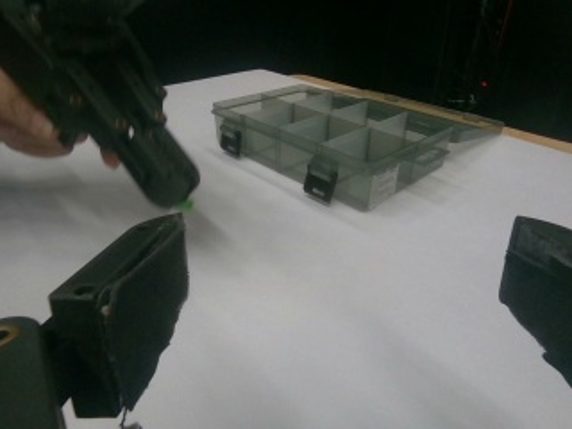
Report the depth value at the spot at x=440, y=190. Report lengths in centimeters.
32.0 cm

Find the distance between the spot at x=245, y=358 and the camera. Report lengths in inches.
7.2 in

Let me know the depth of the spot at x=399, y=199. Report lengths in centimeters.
30.7 cm

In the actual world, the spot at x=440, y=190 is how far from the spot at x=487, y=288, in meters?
0.121 m

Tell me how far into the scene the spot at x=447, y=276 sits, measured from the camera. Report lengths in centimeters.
22.8 cm

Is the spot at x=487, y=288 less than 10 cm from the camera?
No

